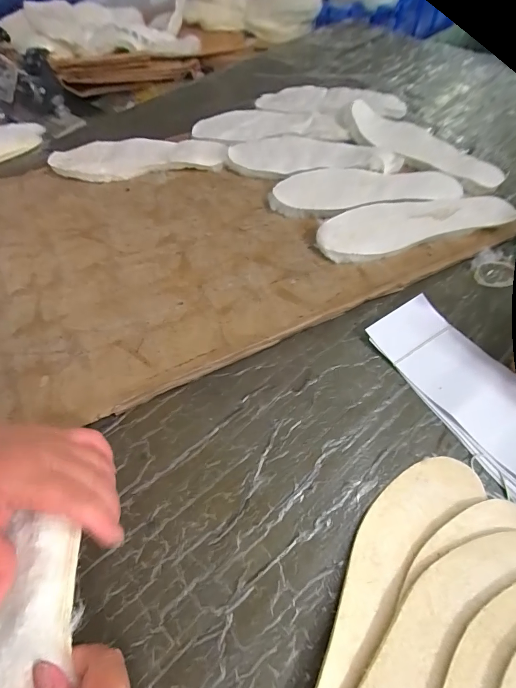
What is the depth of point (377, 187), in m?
0.51
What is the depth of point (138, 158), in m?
0.56
